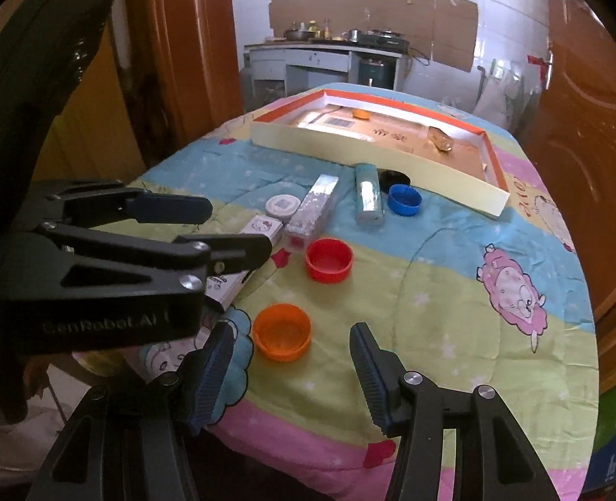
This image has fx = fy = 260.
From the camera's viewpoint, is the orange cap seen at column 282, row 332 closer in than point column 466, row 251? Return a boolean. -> true
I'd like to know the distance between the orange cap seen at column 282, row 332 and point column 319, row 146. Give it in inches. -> 8.1 in
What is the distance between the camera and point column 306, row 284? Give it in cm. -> 16.3 cm
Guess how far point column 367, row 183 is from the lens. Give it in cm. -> 22.7 cm
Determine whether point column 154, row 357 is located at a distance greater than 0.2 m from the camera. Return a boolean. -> false
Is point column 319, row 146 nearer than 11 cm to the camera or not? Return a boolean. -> false
